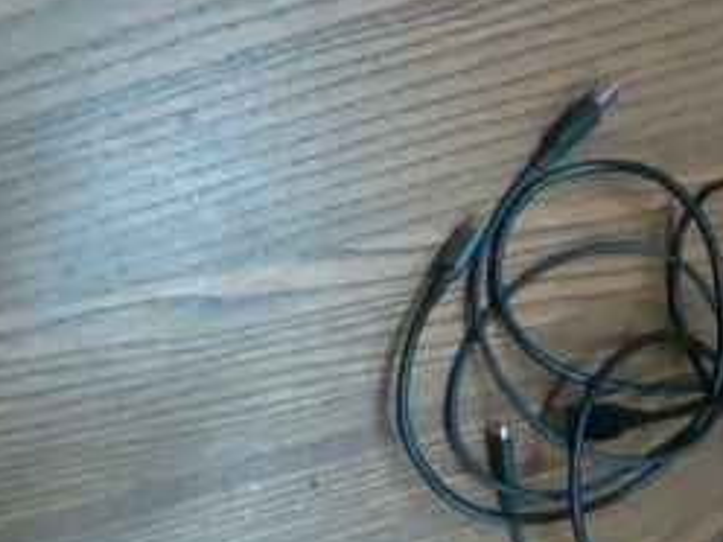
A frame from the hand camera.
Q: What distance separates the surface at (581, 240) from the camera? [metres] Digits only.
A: 0.42
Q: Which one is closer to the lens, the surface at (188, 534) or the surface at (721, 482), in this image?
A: surface at (188, 534)
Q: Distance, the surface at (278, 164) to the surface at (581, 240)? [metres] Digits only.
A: 0.14
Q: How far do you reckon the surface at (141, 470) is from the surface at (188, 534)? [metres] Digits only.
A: 0.03
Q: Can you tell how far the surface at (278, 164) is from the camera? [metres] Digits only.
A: 0.38
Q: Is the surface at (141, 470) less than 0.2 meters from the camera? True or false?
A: false
